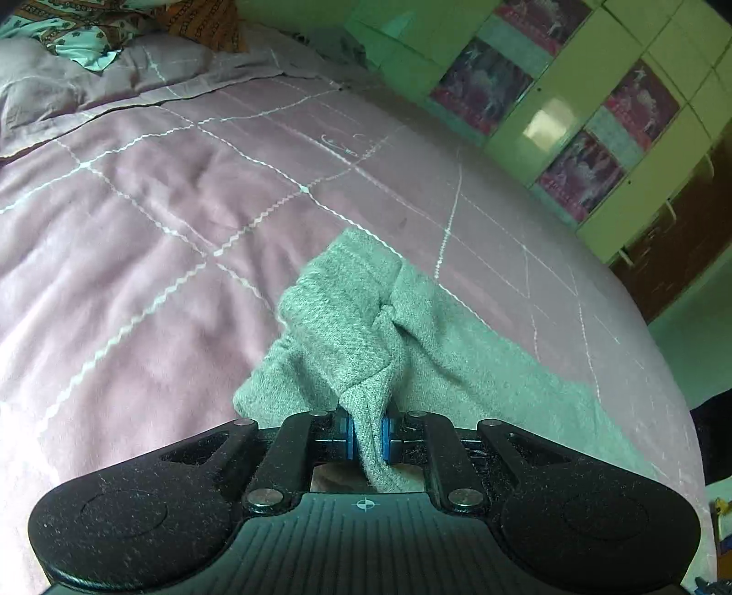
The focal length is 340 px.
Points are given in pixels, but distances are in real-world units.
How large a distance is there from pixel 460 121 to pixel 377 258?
163.6 cm

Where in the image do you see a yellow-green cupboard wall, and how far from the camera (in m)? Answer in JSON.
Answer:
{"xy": [595, 115], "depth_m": 1.197}

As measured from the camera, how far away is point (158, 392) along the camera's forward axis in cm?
11.5

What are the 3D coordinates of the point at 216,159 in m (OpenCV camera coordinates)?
(-0.125, -0.131, 0.244)

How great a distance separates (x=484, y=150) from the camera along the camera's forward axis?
1.516 m

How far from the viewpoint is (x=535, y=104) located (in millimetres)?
1279

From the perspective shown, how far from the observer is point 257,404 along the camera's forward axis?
4.79 inches

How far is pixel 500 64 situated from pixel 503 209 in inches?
48.41

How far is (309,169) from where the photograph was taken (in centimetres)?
31.0

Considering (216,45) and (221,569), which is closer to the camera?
(221,569)

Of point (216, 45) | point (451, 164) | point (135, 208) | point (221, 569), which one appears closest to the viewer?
point (221, 569)

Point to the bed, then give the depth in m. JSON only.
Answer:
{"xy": [137, 238], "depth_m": 0.154}

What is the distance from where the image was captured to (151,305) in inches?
5.37

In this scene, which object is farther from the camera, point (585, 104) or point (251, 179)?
point (585, 104)

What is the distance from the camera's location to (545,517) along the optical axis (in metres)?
0.049

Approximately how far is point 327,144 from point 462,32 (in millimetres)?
1468

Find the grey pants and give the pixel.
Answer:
[348, 330]

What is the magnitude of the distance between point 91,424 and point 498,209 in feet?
2.137

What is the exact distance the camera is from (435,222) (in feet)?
1.259

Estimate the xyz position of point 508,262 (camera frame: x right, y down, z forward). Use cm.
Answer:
(19.2, -7.3, 43.1)
